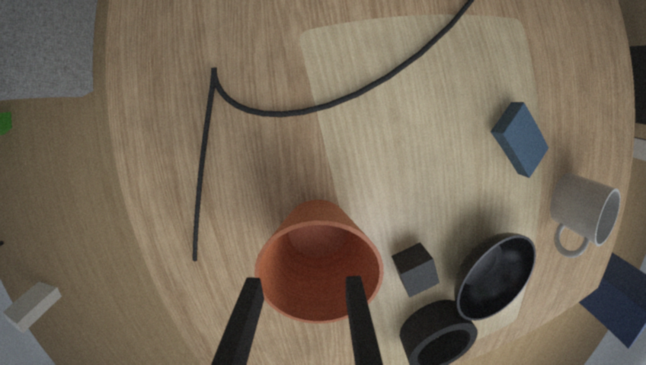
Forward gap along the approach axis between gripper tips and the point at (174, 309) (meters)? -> Around 0.105 meters forward.
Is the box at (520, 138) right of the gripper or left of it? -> My answer: right.
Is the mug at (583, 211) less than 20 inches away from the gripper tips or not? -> Yes
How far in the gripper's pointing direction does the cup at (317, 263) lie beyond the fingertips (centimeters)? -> 9.3 centimeters.
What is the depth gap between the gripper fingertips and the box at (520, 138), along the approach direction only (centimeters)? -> 8.6 centimeters along the approach axis.
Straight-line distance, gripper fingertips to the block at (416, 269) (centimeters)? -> The block at (416, 269) is 13.2 centimeters away.
